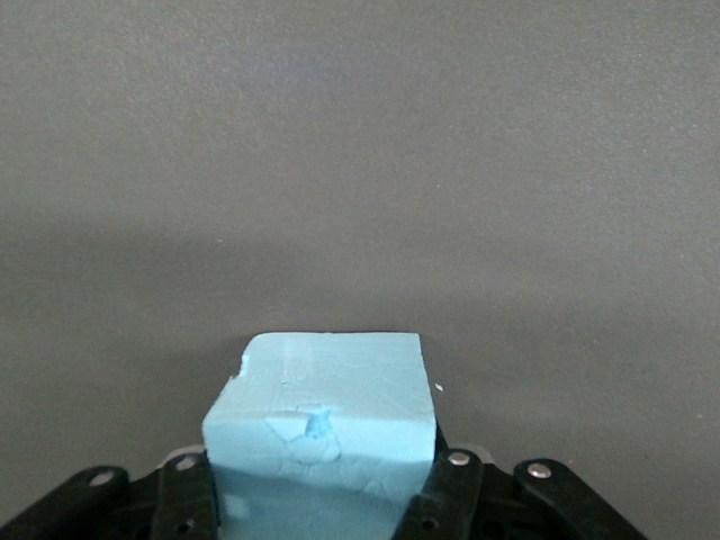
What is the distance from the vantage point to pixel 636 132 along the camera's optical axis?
15.0 centimetres

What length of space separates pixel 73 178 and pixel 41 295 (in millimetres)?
47

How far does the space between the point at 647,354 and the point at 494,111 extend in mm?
110

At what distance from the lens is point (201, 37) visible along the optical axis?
14.7 cm

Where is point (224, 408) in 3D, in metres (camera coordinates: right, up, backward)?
(-0.037, -0.036, -0.115)

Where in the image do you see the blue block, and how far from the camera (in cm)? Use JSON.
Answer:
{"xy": [321, 432], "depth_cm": 11.1}

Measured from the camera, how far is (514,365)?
0.169 meters

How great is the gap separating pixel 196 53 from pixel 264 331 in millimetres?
101

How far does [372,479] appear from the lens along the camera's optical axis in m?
0.114

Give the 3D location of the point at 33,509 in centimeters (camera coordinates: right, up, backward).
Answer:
(-7.5, -5.3, -9.9)

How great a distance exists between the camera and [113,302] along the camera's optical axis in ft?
0.542

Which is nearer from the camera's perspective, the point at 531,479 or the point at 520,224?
the point at 531,479

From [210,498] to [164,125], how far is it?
0.124m

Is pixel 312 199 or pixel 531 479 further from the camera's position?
pixel 312 199

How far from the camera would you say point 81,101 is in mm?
152

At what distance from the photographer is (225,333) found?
0.551 ft

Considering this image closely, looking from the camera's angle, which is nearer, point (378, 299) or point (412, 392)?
point (412, 392)

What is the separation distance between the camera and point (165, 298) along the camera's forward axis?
16.6cm
